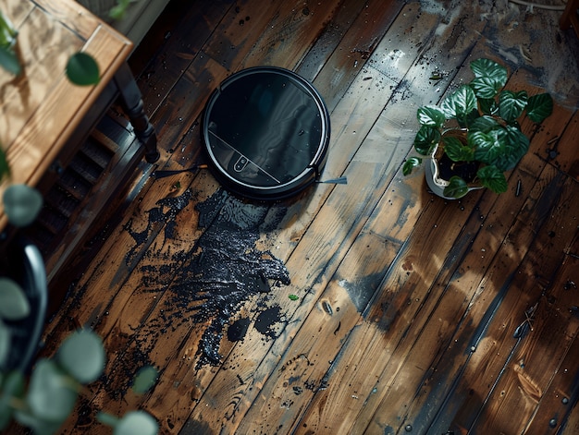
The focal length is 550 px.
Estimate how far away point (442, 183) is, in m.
1.804
